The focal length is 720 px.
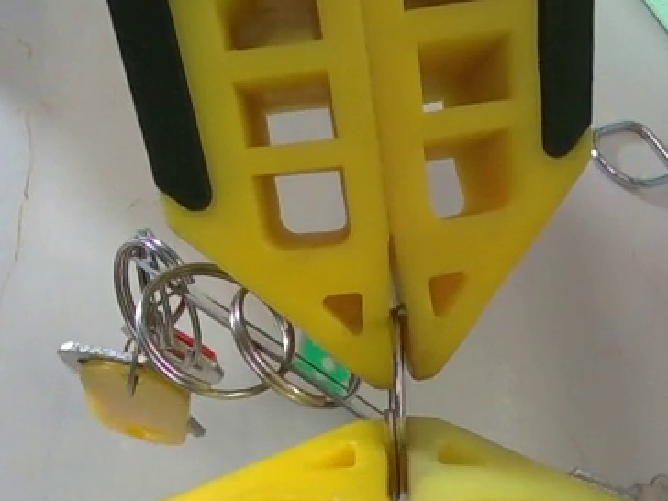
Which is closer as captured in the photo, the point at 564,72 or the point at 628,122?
the point at 564,72

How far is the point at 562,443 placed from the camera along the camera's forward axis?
25.5 centimetres

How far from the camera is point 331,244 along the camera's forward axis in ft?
0.287

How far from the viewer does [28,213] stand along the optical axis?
9.70 inches

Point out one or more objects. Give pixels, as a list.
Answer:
- keys [140, 397]

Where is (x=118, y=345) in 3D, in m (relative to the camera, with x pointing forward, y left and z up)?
(0.233, 0.067, -0.029)

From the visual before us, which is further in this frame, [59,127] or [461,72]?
[59,127]

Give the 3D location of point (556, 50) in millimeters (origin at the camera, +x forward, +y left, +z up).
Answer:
(80, -26, 23)

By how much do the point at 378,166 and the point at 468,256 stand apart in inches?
0.65

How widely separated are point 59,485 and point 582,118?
182 millimetres

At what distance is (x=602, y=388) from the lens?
272 mm

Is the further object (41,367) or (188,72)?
(41,367)

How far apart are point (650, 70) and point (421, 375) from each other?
0.357m

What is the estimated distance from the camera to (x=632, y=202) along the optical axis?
32.8 centimetres

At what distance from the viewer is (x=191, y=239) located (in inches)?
3.40

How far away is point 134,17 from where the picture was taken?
0.253 feet

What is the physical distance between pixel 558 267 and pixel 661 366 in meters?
0.056

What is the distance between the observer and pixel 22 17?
0.287 m
